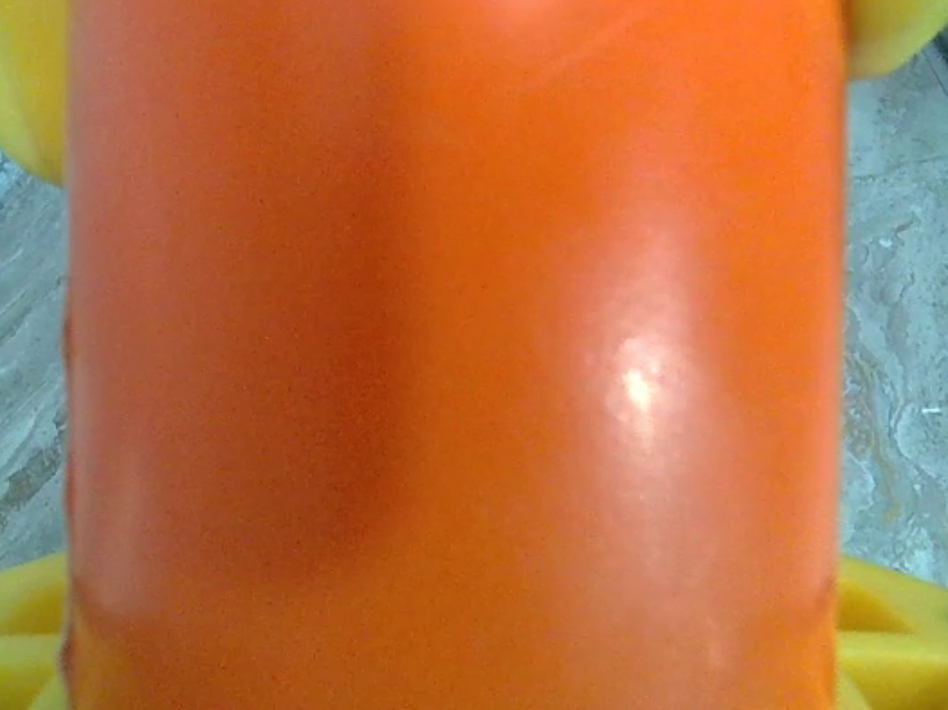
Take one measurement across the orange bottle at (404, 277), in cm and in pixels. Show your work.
True size ≈ 5.4 cm
Edges: (72, 277), (840, 277)
Size in the image = 840 - 72 = 768 px
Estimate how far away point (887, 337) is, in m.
0.299
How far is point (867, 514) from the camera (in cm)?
25.5
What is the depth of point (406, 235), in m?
0.042
